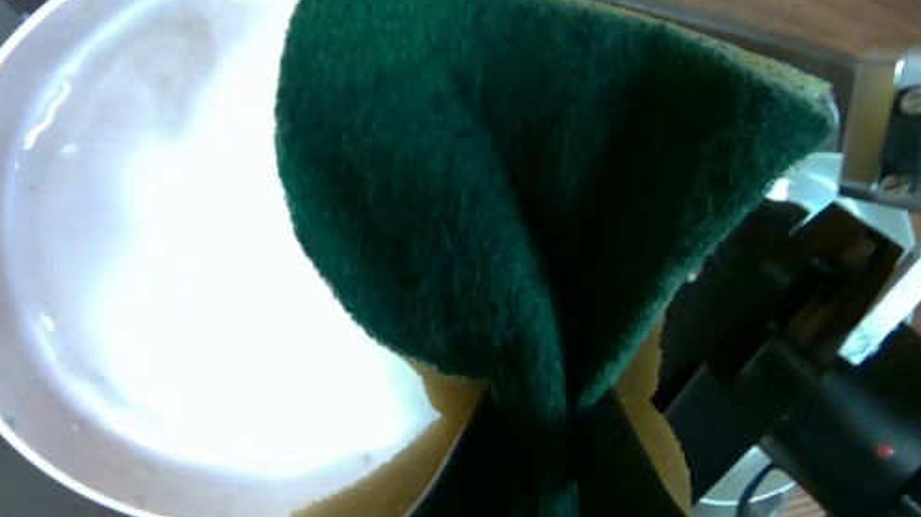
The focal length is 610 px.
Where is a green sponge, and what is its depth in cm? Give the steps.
Pixel: (536, 142)
Edges: (394, 348), (600, 5)
Span in pixels = sqrt((600 - 394)^2 + (348 - 5)^2) = 400 px
Physical span: about 5.1 cm
Depth = focal length * physical span / span in pixels = 610 * 5.1 / 400 = 7.8 cm
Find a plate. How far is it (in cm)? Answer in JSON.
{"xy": [172, 369], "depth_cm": 18.4}
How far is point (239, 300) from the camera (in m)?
0.189
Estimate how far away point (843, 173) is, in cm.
14.8
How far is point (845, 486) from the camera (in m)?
0.152
